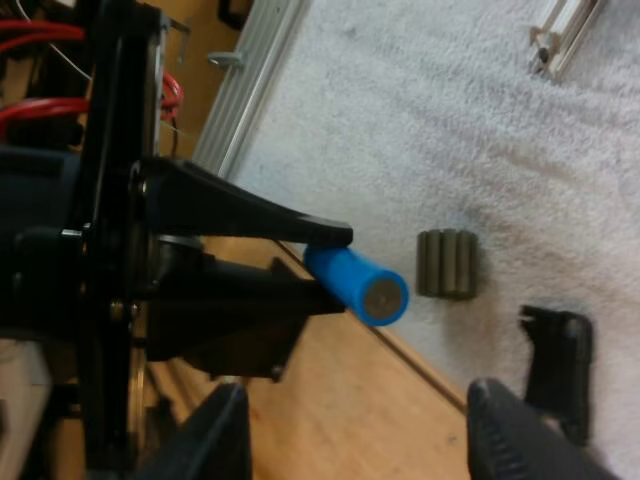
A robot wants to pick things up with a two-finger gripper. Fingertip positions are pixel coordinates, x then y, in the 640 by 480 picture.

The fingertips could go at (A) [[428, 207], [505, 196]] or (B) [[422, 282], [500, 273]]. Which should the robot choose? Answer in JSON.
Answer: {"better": "B", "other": "misses"}

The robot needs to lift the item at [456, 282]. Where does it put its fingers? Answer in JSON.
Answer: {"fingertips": [[415, 254], [512, 283]]}

